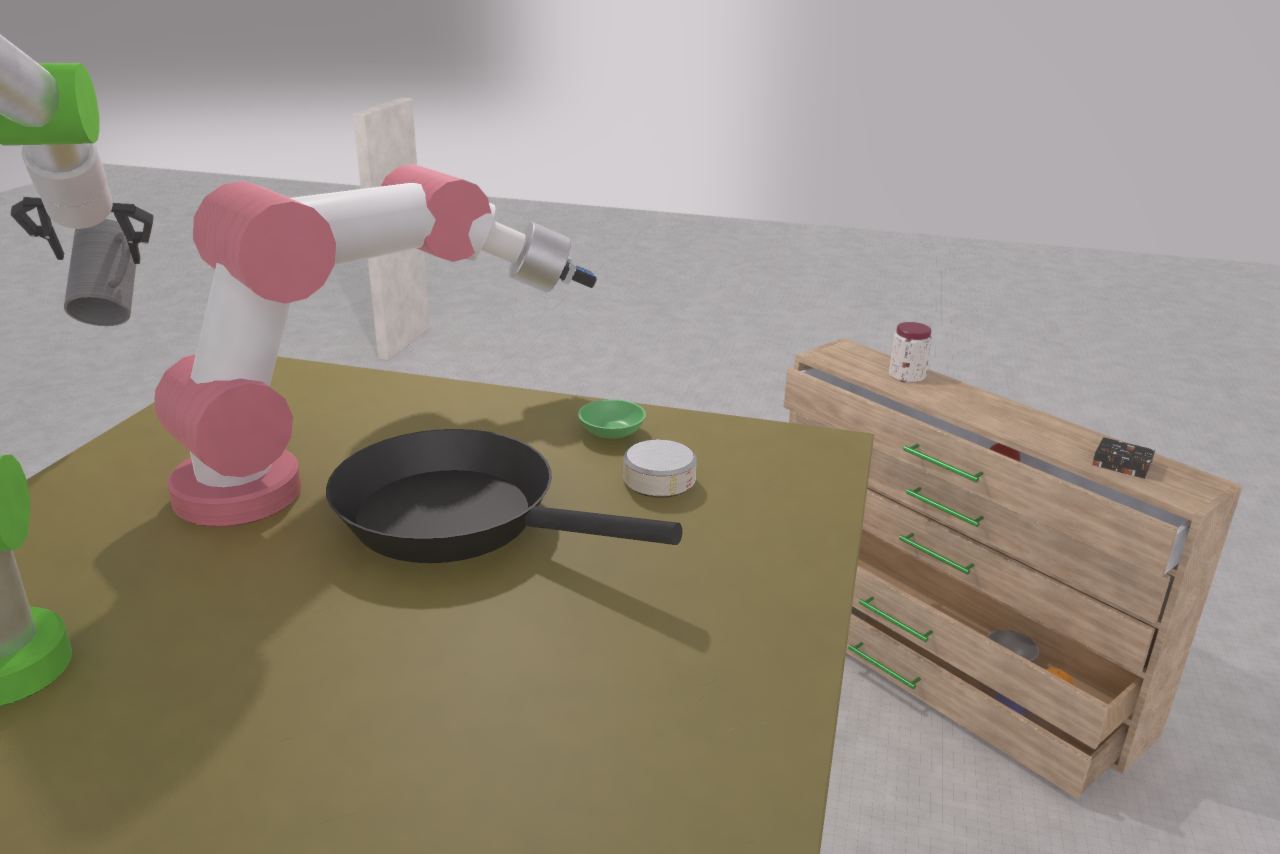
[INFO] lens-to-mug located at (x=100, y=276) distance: 1.2 m.
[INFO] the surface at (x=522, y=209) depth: 5.7 m.
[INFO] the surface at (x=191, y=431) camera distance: 1.0 m.
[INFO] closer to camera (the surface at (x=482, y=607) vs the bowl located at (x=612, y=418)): The surface at (x=482, y=607).
